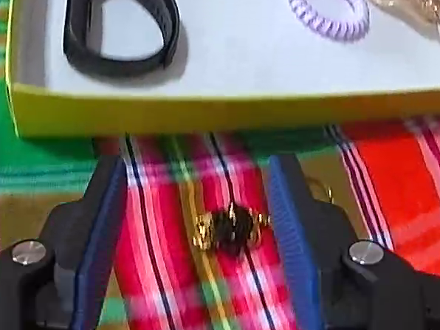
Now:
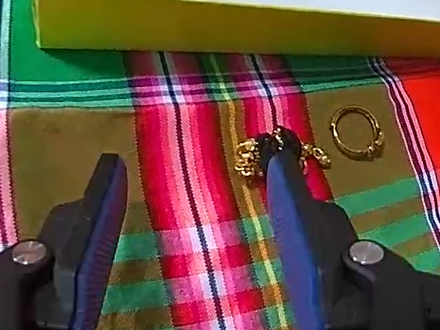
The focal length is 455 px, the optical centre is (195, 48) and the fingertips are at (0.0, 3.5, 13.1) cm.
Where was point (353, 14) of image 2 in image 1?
[301, 96]
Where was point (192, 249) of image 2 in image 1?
[156, 312]
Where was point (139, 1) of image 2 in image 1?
[103, 98]
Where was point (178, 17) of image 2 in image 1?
[141, 105]
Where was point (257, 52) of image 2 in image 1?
[216, 130]
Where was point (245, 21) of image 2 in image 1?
[203, 106]
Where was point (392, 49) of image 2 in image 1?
[348, 117]
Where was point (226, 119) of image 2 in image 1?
[186, 198]
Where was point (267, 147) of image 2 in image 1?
[222, 222]
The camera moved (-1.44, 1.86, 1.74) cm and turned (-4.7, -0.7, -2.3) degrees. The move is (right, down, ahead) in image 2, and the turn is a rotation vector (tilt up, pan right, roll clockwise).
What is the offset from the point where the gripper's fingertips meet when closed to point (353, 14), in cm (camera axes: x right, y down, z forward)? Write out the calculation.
In image 1: (301, 96)
Lens distortion: small
Corrected for the turn = (301, 96) rotated by (4.7, 0.7, 2.3) degrees = (305, 63)
Parallax in y = 63 − 14 = 49 px
Pixels from centre = 63 − 48 = 15 px
Depth = (focal length × move down − pixels from centre × move ahead) ÷ parallax = (455 × 1.86 − 15 × 1.74) ÷ 49 = (846.3 − 26.1) ÷ 49 = 820.2 ÷ 49 = 16.7 cm
Right of the camera ≈ 6.1 cm
Down from the camera ≈ -1.3 cm
Offset = (right, down, depth) − fingertips = (6.1, -1.3, 16.7) − (0.0, 3.5, 13.1) = (6.1, -4.8, 3.6) cm
If I closed now, would that point be between the fingertips? no
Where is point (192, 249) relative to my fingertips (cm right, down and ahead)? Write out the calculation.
In image 1: (156, 312)
Lens distortion: too large to triangulate
Estimated depth ≈ 13.1 cm
Right of the camera ≈ -0.1 cm
Down from the camera ≈ 6.2 cm
Offset = (right, down, depth) − fingertips = (-0.1, 6.2, 13.1) − (0.0, 3.5, 13.1) = (-0.1, 2.7, 0.0) cm
If I closed now, would that point be between the fingertips? no
